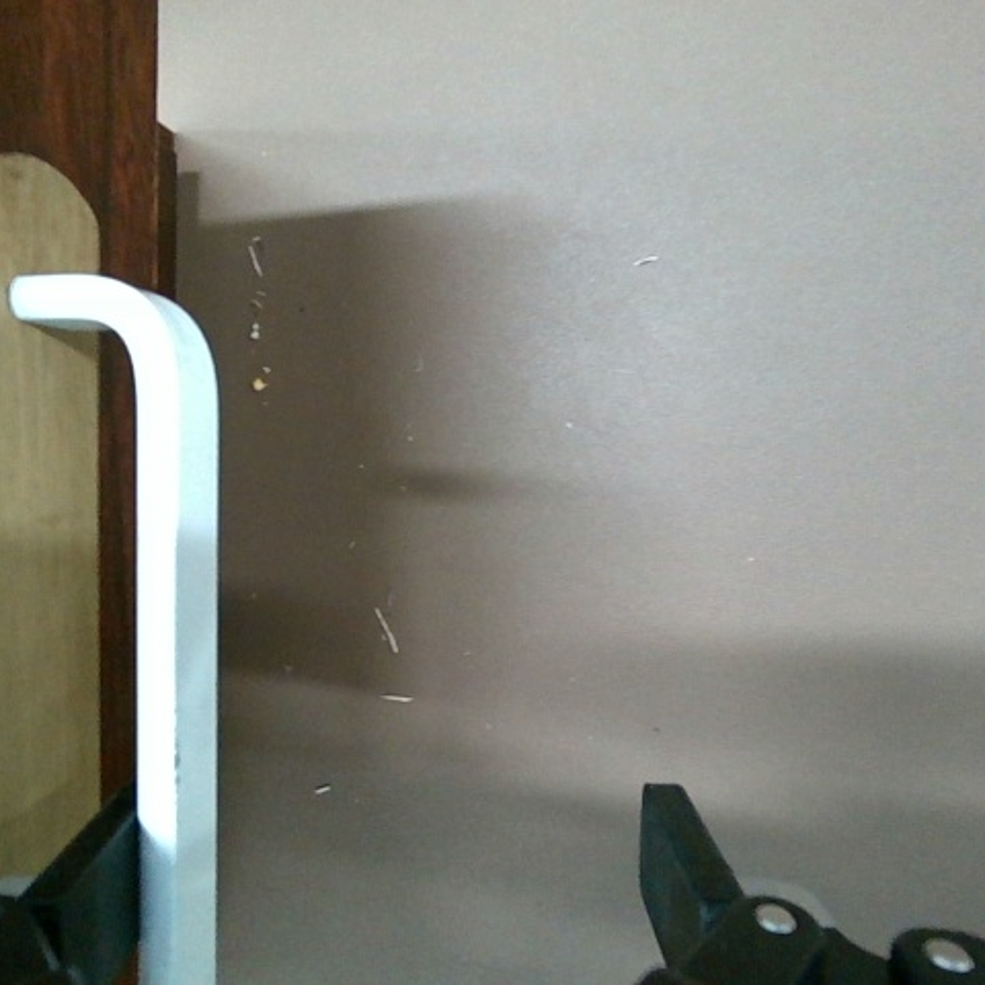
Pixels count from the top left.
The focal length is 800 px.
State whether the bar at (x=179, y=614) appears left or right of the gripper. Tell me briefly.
My answer: left.

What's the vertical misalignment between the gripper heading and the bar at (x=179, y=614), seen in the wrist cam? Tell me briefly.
47 mm up in the tool frame.

